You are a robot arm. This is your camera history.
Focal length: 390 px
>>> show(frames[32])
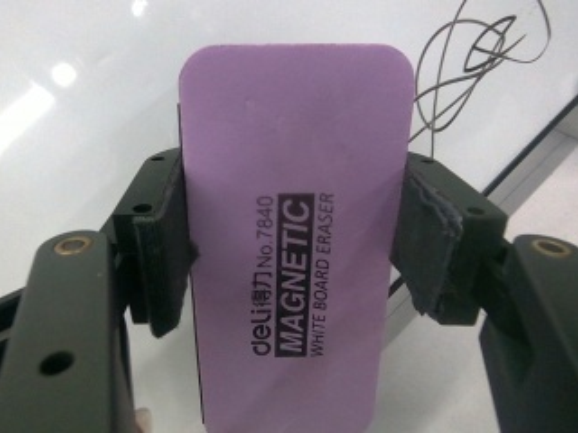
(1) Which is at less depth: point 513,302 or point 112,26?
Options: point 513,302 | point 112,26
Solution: point 513,302
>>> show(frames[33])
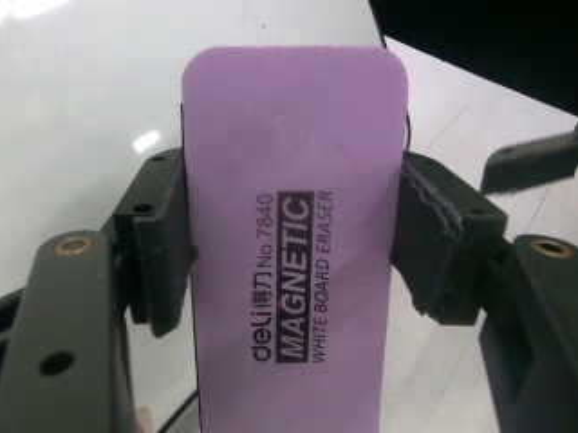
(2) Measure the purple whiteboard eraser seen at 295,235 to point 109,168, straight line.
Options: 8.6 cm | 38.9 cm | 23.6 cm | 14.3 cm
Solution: 8.6 cm
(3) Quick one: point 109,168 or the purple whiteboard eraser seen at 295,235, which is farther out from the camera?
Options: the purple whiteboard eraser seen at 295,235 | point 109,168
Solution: point 109,168
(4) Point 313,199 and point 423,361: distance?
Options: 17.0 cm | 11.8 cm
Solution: 17.0 cm
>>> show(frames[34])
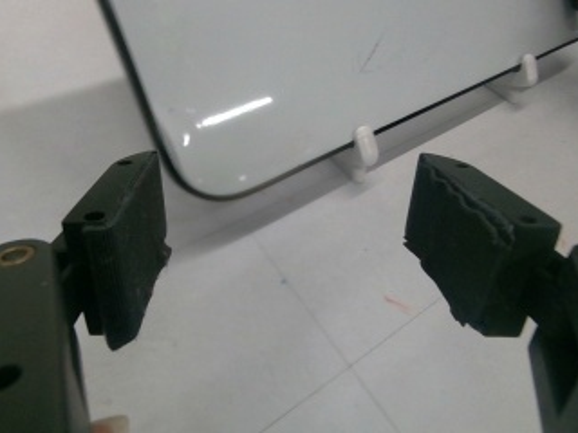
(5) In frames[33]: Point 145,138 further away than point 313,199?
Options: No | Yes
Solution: Yes
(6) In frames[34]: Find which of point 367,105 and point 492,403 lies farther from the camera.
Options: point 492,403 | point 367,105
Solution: point 367,105
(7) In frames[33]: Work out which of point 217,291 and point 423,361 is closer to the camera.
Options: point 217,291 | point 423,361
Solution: point 217,291
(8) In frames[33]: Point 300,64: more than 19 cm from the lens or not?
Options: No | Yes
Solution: No
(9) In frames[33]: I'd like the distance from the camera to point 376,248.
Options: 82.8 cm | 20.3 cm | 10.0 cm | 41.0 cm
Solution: 10.0 cm
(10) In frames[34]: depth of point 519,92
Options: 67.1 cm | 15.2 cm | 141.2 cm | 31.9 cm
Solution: 31.9 cm
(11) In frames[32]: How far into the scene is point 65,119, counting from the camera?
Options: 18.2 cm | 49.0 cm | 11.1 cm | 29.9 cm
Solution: 11.1 cm
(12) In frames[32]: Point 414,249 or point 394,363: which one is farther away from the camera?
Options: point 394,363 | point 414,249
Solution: point 394,363
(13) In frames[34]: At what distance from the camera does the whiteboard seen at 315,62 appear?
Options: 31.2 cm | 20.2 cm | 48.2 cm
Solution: 20.2 cm
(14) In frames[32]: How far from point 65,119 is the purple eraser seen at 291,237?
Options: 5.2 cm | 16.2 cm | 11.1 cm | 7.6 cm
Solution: 7.6 cm
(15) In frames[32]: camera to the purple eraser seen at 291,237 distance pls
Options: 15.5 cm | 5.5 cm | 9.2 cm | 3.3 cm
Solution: 9.2 cm
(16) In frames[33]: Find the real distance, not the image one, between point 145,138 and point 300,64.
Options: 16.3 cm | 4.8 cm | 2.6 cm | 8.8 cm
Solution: 8.8 cm
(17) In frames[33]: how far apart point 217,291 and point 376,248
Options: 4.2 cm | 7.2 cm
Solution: 4.2 cm
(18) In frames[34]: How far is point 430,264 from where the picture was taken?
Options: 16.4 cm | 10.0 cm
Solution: 10.0 cm
